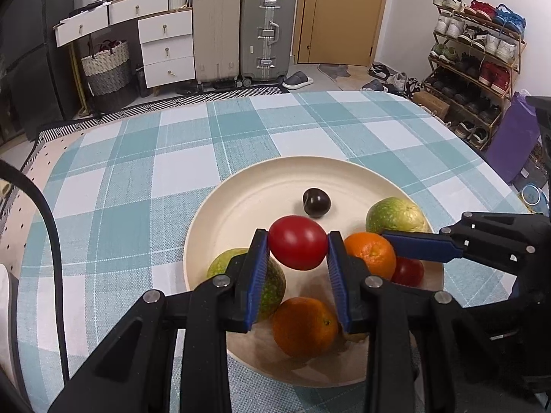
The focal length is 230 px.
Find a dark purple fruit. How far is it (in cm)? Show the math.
Location: (315, 203)
Edge pixels: (304, 191), (326, 213)
Apparent size = sqrt((326 - 304)^2 + (213 - 191)^2) = 31 px
Actual size ≈ 3.1 cm
Distance = focal length * actual size / apparent size = 230 * 3.1 / 31 = 23.0 cm
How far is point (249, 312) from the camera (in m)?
0.067
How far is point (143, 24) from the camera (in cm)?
122.2
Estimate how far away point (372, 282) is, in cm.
7.4
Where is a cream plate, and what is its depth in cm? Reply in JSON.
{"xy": [236, 200], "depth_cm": 23.5}
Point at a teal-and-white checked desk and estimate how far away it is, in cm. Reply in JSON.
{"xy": [125, 180], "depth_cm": 25.2}
